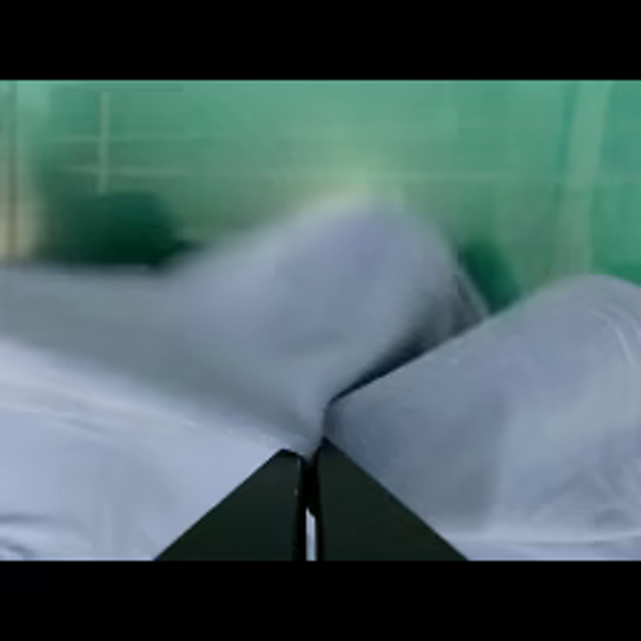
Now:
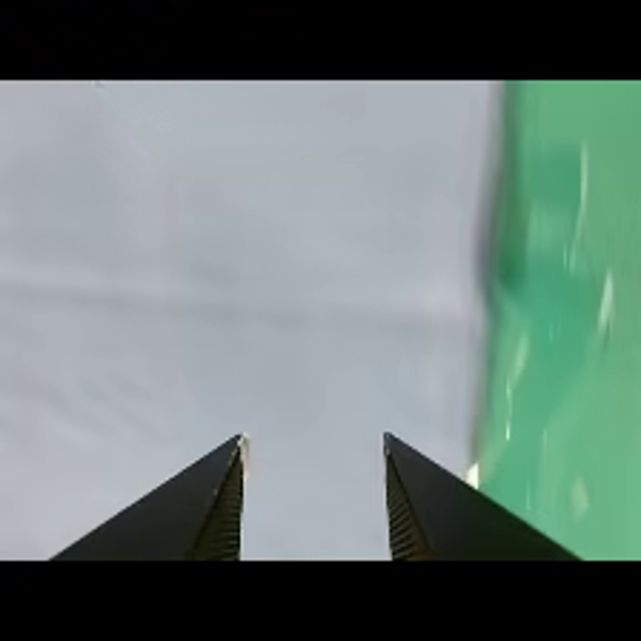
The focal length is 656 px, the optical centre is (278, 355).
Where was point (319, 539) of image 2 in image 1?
out of view
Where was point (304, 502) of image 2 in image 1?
out of view
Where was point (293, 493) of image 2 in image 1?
out of view
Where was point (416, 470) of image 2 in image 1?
on the gripper
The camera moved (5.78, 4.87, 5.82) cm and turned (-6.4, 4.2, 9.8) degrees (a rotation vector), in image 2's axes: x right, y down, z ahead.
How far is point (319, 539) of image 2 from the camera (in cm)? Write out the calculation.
Same point in image 1: out of view, so can't triangulate
Depth by eye ~ 34.2 cm
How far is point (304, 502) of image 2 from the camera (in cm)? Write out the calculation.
Same point in image 1: out of view, so can't triangulate
Depth by eye ~ 33.8 cm
